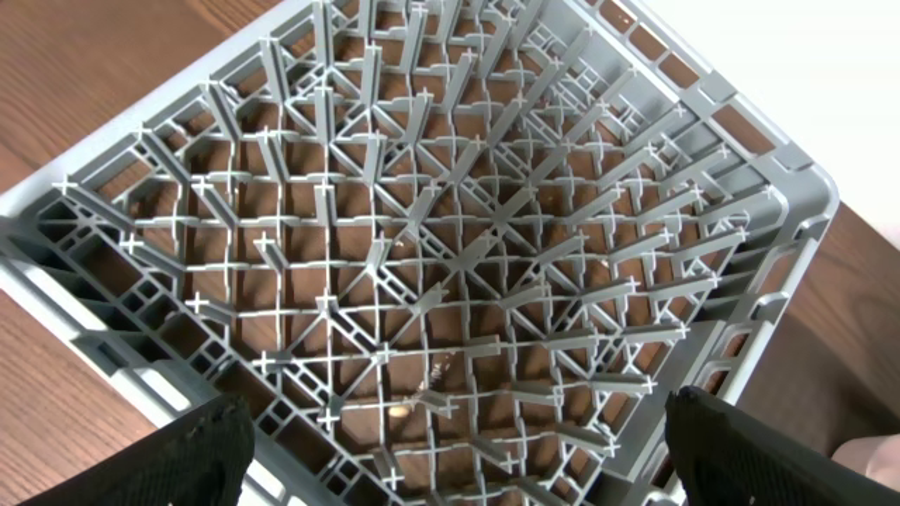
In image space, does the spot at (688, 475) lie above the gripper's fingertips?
no
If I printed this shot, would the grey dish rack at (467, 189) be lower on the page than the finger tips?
no
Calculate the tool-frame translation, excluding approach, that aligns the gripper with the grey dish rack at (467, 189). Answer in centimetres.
right 1.3 cm and down 6.2 cm
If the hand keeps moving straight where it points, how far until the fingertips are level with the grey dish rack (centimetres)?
33.9 cm
